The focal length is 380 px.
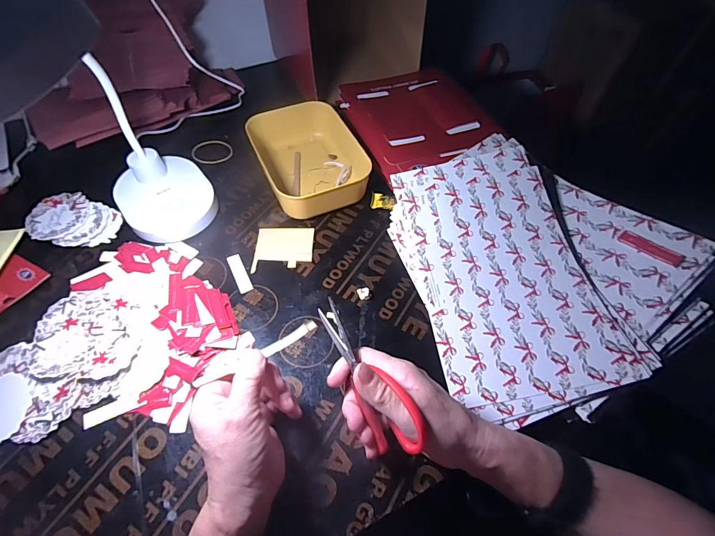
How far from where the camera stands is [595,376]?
374mm

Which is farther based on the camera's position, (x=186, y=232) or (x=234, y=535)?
(x=186, y=232)

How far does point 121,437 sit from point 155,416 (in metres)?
0.034

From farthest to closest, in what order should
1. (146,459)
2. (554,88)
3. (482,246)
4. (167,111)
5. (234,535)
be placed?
1. (554,88)
2. (167,111)
3. (482,246)
4. (146,459)
5. (234,535)

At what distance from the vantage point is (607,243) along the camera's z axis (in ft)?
1.433

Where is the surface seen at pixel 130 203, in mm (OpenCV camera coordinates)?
(-314, -90, 521)

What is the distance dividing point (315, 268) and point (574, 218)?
0.329m

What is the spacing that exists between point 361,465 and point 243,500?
12.5 centimetres

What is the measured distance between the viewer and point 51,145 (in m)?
0.576

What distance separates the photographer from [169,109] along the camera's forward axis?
60.1 cm

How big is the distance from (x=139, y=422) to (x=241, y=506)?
17.4 centimetres

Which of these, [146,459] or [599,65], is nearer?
[146,459]

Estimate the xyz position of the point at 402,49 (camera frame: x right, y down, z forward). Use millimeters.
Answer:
(89, -434, 747)

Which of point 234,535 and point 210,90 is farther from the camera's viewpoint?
point 210,90

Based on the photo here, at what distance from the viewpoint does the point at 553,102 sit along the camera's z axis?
114.6 cm

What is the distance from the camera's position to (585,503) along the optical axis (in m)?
0.291

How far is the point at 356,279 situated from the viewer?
1.576ft

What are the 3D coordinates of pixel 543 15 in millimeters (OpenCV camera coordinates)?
(512, -696, 1037)

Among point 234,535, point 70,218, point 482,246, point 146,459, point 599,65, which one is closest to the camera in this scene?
point 234,535

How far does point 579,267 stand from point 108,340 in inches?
20.64

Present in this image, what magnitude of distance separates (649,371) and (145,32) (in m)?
0.797

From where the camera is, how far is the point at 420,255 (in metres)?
0.448

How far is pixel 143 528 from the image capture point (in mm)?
332
